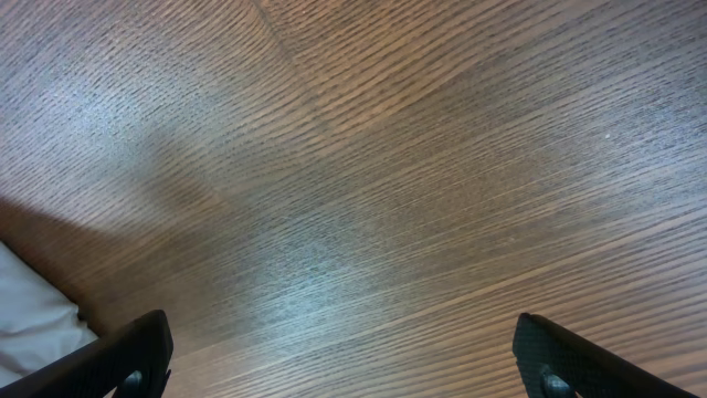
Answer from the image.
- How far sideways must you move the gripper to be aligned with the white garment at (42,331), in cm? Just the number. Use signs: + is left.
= 21.2
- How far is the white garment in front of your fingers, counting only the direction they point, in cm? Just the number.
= 11.0
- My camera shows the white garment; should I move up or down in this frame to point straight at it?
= down
